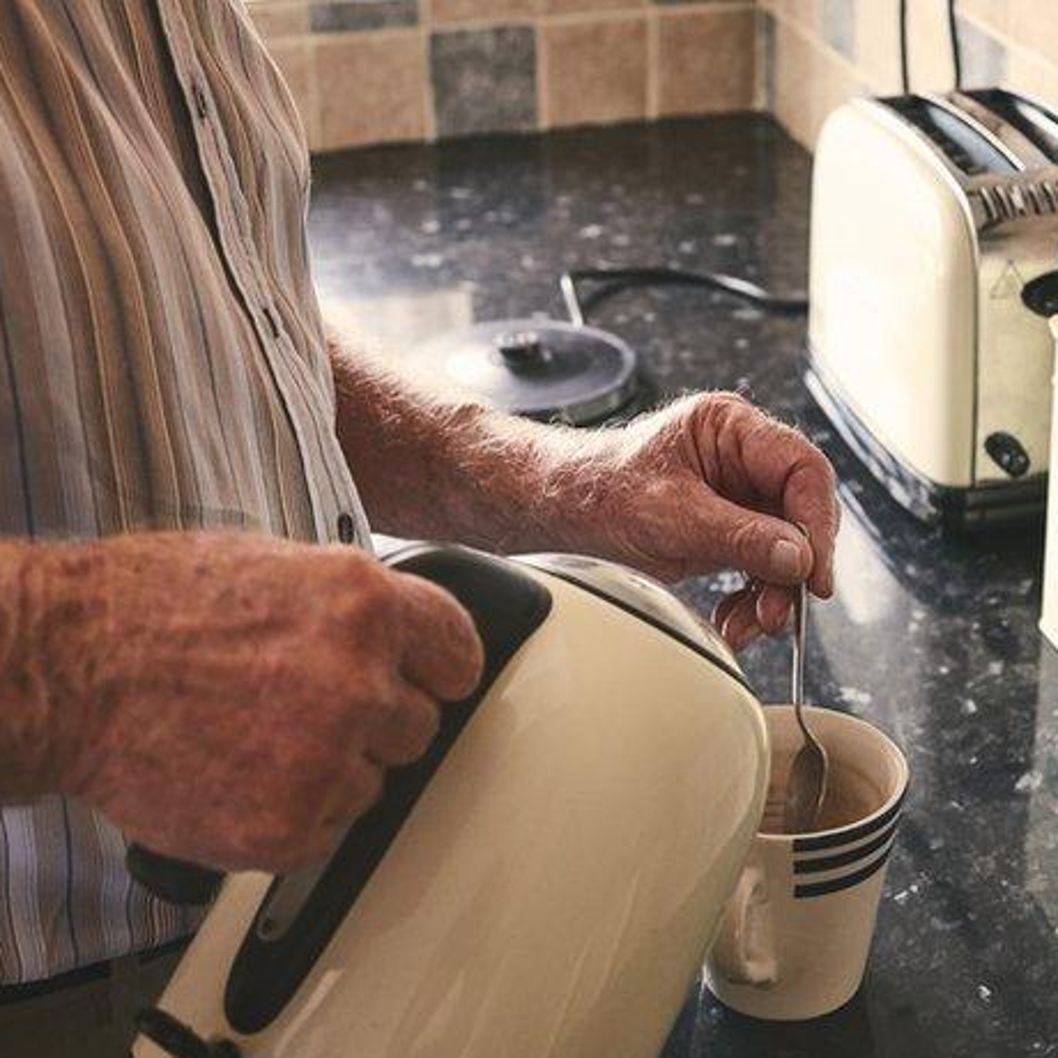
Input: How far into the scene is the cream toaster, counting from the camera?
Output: About 1326 millimeters.
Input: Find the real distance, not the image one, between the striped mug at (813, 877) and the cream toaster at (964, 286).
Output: About 374 millimeters.
